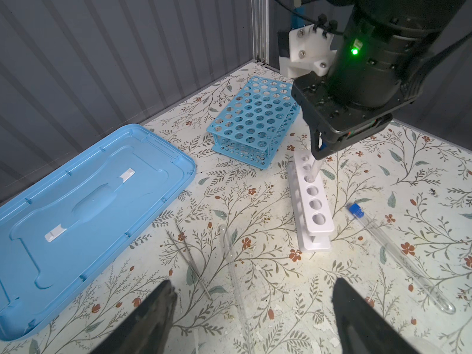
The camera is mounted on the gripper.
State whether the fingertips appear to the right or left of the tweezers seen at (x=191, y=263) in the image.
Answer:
right
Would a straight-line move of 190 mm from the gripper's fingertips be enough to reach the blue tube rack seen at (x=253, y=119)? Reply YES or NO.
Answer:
NO.
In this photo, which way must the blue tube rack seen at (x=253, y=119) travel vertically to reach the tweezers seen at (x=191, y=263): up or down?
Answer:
down
